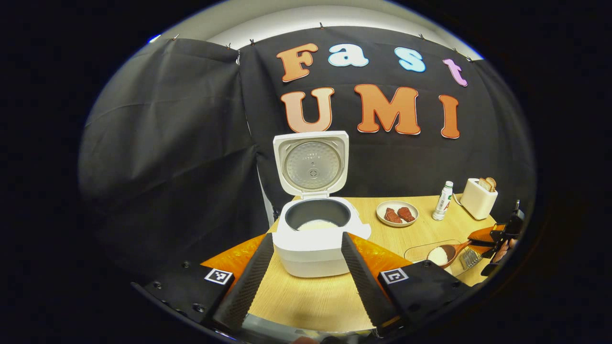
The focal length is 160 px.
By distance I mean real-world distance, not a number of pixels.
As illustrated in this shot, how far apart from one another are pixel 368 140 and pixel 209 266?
32.75 inches

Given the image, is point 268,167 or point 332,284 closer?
point 332,284

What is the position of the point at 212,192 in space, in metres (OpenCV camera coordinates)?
(-0.483, 0.107, 0.680)

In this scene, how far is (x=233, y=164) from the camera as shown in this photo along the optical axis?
824 mm

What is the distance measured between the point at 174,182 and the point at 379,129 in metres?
1.017

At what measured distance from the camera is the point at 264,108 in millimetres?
897

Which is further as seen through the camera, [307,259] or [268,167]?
[268,167]

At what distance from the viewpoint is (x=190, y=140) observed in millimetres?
536

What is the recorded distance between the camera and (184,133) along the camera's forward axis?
50.2 cm

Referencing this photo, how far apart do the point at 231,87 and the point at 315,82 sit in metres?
0.529

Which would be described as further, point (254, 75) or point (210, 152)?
point (254, 75)

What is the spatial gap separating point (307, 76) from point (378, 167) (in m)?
0.722

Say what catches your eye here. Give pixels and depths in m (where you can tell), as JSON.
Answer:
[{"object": "clear rice box", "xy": [418, 253]}, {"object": "cooker", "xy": [315, 234], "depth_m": 0.315}]

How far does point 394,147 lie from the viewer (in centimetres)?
70.3

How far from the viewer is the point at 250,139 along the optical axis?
973mm

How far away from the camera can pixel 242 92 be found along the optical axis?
0.850m

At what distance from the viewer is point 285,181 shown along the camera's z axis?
0.527m

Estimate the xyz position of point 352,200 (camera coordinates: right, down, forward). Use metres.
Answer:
(0.253, 0.163, 0.795)
